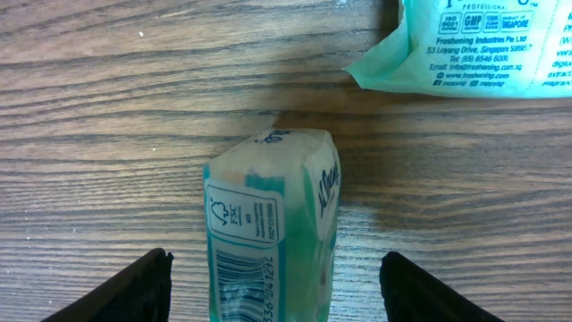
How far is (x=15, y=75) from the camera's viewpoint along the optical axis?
0.391 feet

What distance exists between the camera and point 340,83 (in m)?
0.10

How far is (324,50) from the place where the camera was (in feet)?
0.32

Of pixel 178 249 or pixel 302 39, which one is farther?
pixel 178 249

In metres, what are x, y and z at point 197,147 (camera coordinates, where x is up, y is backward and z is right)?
(0.005, -0.114, -0.034)

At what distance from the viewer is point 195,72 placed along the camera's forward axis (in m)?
0.11

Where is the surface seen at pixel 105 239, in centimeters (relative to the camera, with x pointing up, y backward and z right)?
(-3.7, -13.4, -8.3)

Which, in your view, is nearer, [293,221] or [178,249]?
[293,221]

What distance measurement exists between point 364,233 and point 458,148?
1.79 inches

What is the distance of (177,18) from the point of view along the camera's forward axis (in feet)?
0.34

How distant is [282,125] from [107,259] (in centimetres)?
10.8

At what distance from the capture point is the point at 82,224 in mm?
134

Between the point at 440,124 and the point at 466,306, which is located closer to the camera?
the point at 466,306

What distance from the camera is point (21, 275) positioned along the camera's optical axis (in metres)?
0.15

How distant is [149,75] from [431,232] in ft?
0.40

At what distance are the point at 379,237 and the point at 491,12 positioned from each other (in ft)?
0.26

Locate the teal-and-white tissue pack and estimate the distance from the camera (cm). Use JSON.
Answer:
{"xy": [267, 206], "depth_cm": 6.2}

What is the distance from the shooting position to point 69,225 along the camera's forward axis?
13.6 cm
